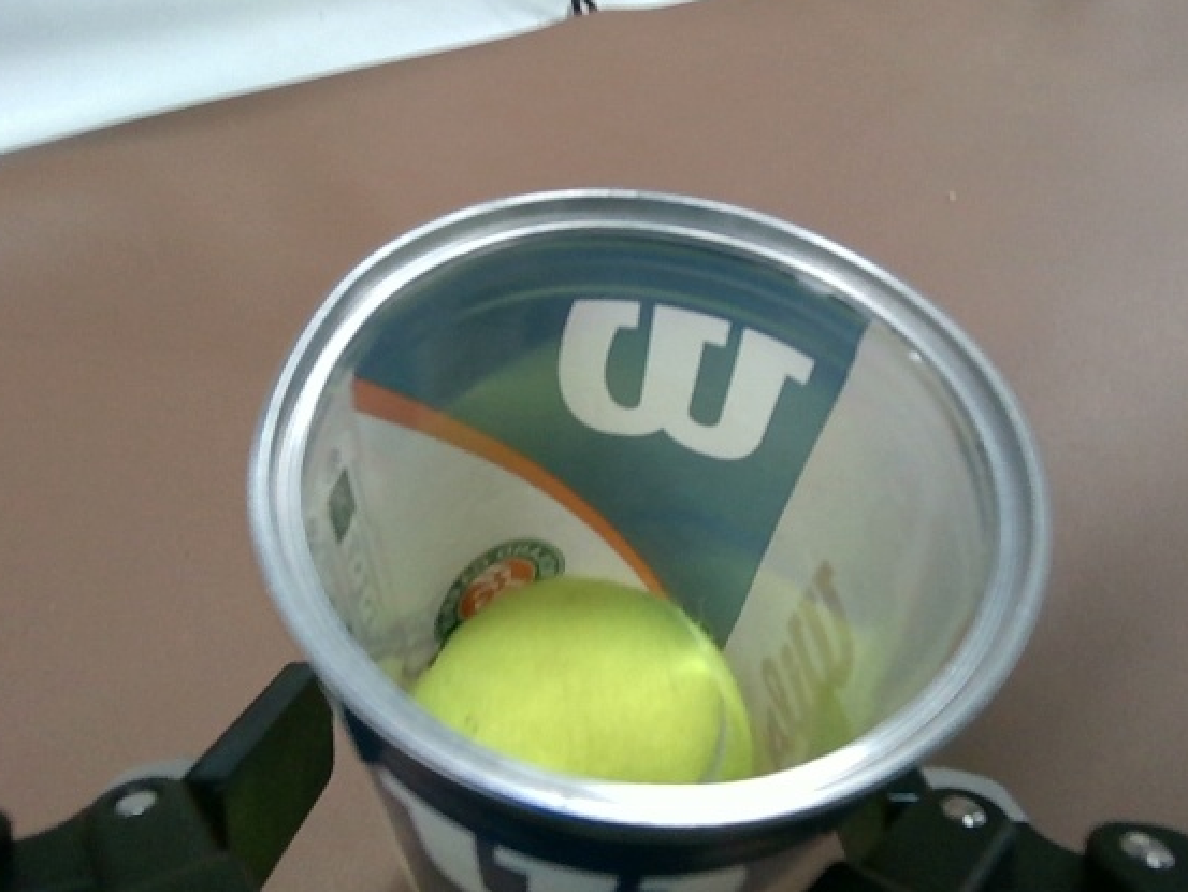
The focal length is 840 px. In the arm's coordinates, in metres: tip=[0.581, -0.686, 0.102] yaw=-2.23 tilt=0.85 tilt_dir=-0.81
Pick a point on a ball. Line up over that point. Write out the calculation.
Ball: at (583, 678)
Going straight down, the gripper lands at: (577, 717)
Gap right in the picture ~ 0.000 m
Gap up in the picture ~ 0.004 m
Picture right, in the arm's axes = (cos(yaw), sin(yaw)) = (cos(-2.23), sin(-2.23)) = (-0.612, -0.790)
Picture up, in the arm's axes = (-sin(yaw), cos(yaw)) = (0.790, -0.612)
Move = gap right * picture right + gap up * picture up = 0.000 * (-0.612, -0.790) + 0.004 * (0.790, -0.612) = (0.003, -0.002) m
Target = tip + move = (0.581, -0.686) + (0.003, -0.002) = (0.584, -0.688) m
Distance to move = sqrt(0.003**2 + (-0.002)**2) = 0.004 m
Lined up before the move (within 0.02 m)? 0.004 < 0.02, so yes
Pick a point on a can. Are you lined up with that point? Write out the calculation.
Can: at (647, 441)
Going straight down, the gripper lands at: (577, 717)
Gap right in the picture ~ 0.010 m
Gap up in the picture ~ 0.049 m
Picture right, in the arm's axes = (cos(yaw), sin(yaw)) = (cos(-2.23), sin(-2.23)) = (-0.612, -0.790)
Picture up, in the arm's axes = (-sin(yaw), cos(yaw)) = (0.790, -0.612)
Move = gap right * picture right + gap up * picture up = 0.010 * (-0.612, -0.790) + 0.049 * (0.790, -0.612) = (0.033, -0.038) m
Target = tip + move = (0.581, -0.686) + (0.033, -0.038) = (0.614, -0.724) m
Distance to move = sqrt(0.033**2 + (-0.038)**2) = 0.050 m
Lined up (within 0.02 m)? 0.050 >= 0.02, so no
